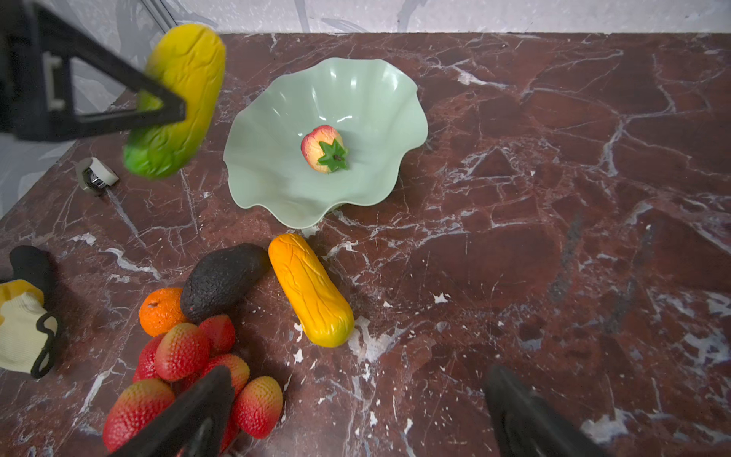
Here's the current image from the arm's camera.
estimated 3D distance, the dark avocado at (227, 272) to the fruit bowl at (356, 96) = 0.251 metres
the dark avocado width, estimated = 0.054 metres
depth reading for the orange fruit = 0.251 metres
